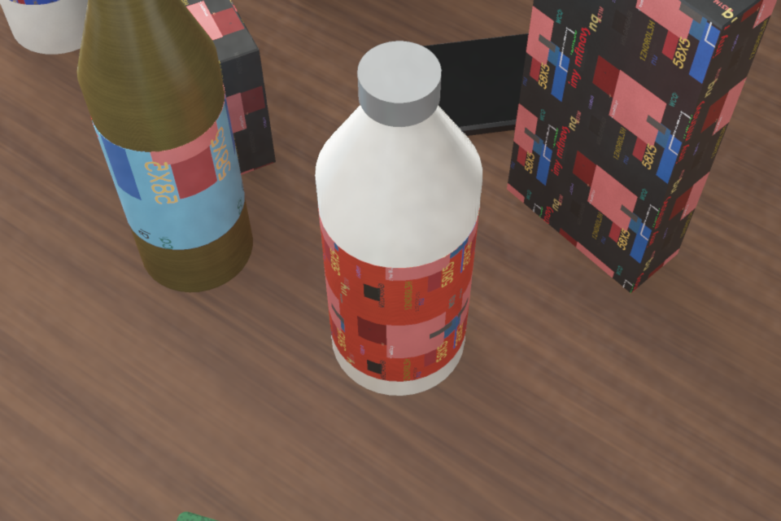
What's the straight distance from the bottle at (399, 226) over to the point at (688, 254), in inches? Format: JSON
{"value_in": 8.8}
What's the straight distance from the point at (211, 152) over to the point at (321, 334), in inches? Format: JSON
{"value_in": 4.6}
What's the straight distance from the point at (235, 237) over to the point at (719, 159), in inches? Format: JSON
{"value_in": 10.8}
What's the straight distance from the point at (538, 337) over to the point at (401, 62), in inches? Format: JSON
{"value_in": 8.1}
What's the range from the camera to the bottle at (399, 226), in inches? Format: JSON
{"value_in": 16.3}
